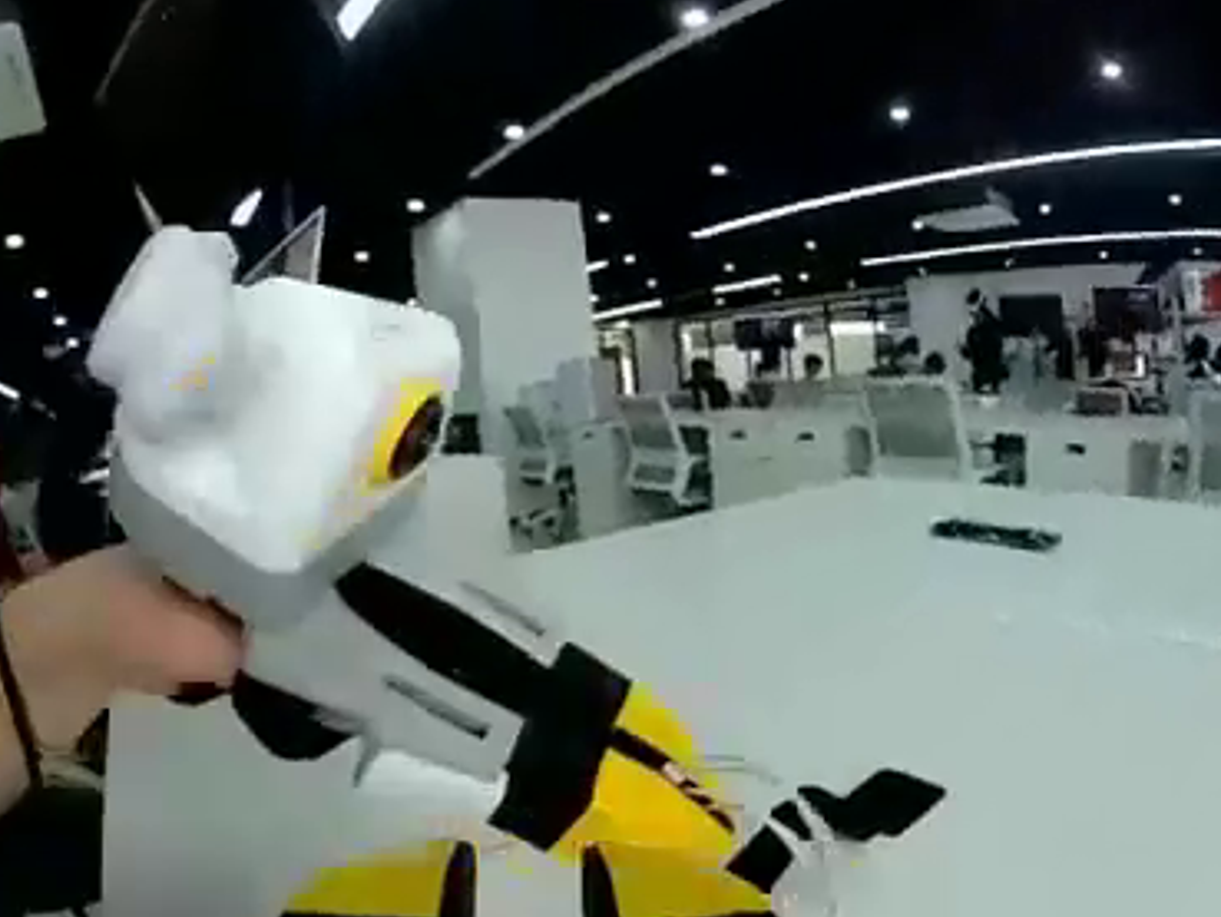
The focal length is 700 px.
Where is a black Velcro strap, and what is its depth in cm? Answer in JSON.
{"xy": [567, 733], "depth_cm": 17.4}
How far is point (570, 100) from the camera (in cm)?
344.0
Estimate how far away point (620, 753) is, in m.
0.175
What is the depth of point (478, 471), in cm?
229.0
